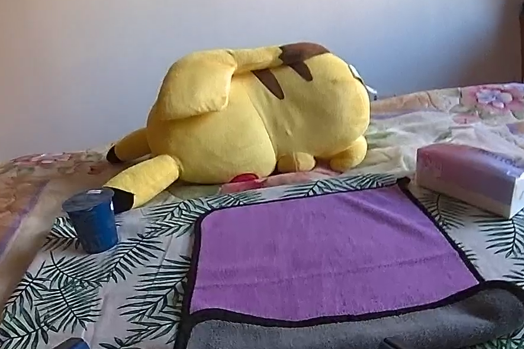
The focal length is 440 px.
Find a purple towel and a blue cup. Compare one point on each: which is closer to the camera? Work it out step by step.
Purple towel: at (321, 258), depth: about 45.1 cm
Blue cup: at (92, 215), depth: about 51.5 cm
Depths: 45.1 < 51.5
Answer: purple towel
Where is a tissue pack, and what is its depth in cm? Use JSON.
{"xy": [477, 177], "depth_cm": 49.4}
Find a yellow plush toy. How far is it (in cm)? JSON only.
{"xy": [262, 120], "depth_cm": 70.2}
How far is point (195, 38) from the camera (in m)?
1.570
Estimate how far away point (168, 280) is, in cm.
46.4
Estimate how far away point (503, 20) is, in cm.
149.7
